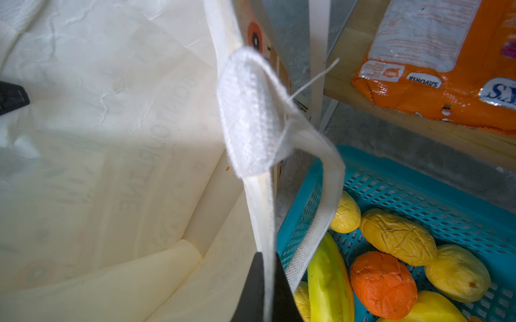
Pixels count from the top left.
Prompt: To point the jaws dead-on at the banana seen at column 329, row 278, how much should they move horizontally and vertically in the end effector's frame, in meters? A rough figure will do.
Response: Move 0.07 meters right and 0.12 meters down.

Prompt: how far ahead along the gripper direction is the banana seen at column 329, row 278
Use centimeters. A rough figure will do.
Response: The banana seen at column 329, row 278 is 6 centimeters ahead.

